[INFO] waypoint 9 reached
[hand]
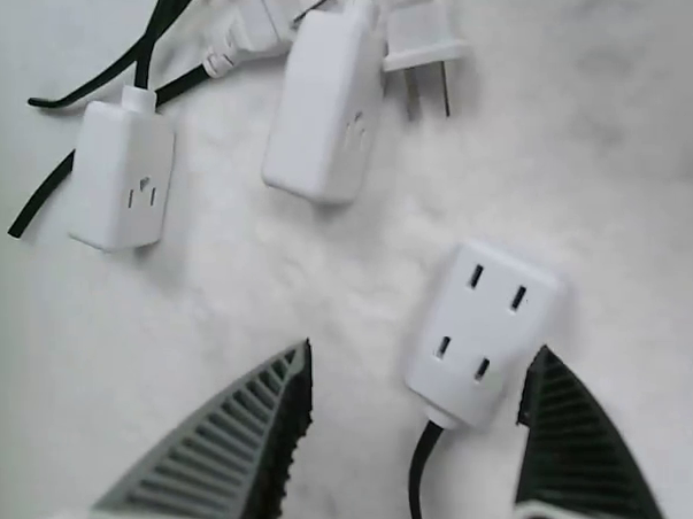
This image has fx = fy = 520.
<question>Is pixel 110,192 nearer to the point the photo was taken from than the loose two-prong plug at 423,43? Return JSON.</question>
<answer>{"result": false}</answer>
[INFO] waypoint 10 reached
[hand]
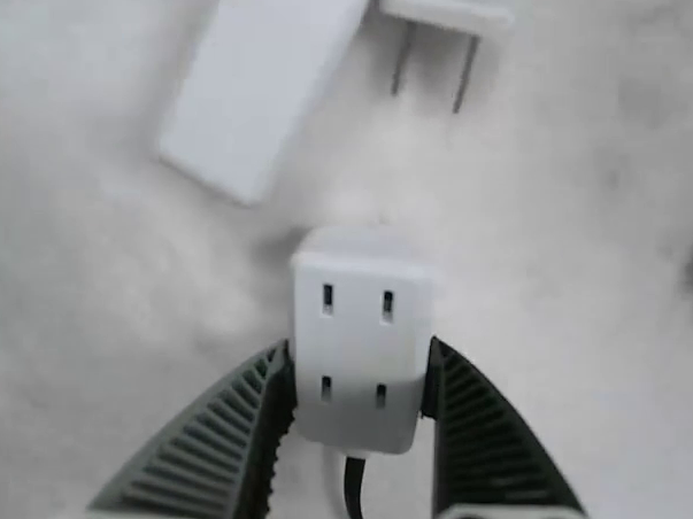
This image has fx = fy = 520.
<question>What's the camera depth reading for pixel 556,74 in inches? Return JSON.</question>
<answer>{"result_in": 3.8}</answer>
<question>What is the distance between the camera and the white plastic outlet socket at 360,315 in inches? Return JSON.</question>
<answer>{"result_in": 4.0}</answer>
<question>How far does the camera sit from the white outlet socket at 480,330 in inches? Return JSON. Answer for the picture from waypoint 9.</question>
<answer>{"result_in": 5.7}</answer>
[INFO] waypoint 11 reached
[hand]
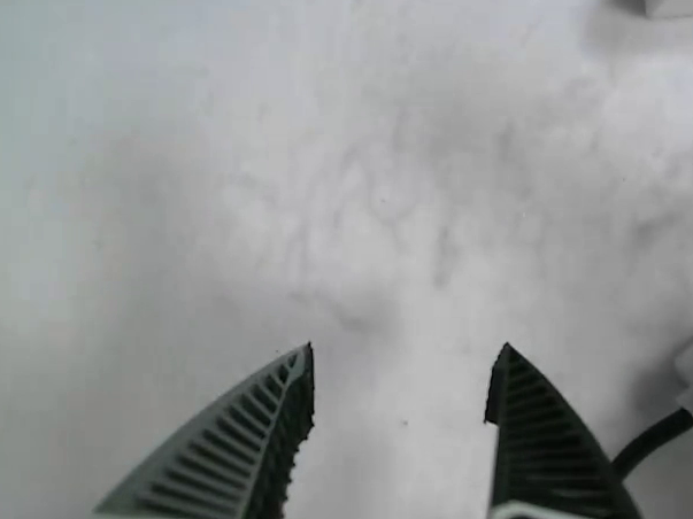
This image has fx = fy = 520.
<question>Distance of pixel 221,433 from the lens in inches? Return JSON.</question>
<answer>{"result_in": 3.7}</answer>
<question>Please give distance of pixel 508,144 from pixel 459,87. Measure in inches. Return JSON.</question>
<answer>{"result_in": 0.9}</answer>
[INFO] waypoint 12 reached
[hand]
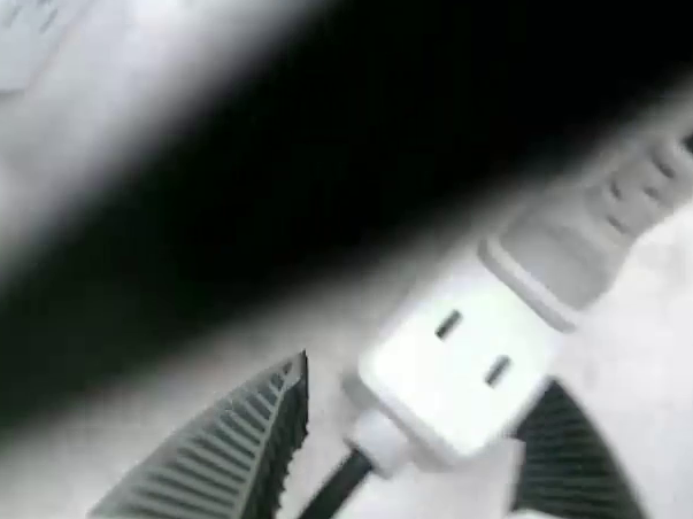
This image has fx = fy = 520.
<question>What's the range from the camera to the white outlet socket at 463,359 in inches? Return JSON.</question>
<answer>{"result_in": 3.6}</answer>
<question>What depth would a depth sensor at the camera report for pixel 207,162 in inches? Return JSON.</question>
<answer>{"result_in": 4.3}</answer>
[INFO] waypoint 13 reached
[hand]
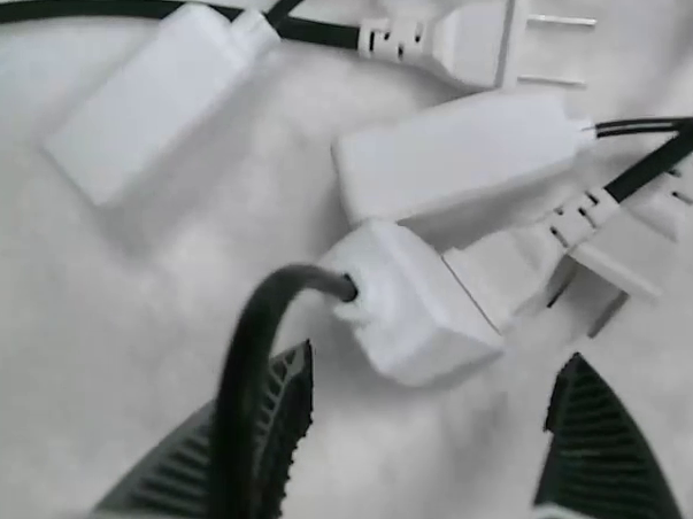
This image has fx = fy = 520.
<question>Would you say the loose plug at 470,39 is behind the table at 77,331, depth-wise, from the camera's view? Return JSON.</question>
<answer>{"result": false}</answer>
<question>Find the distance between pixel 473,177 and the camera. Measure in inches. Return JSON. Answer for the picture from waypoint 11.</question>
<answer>{"result_in": 6.3}</answer>
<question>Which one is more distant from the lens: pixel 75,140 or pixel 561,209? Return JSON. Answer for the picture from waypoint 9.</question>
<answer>{"result": "pixel 75,140"}</answer>
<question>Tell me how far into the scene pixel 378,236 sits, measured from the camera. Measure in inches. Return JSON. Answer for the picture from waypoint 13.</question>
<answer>{"result_in": 4.0}</answer>
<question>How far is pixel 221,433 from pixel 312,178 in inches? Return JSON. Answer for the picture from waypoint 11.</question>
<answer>{"result_in": 3.6}</answer>
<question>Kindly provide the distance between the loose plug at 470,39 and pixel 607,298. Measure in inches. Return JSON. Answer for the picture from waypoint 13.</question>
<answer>{"result_in": 2.7}</answer>
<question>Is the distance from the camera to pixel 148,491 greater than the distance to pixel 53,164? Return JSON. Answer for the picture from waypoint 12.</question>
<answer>{"result": false}</answer>
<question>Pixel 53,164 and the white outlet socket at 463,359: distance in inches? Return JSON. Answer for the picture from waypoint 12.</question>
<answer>{"result_in": 3.6}</answer>
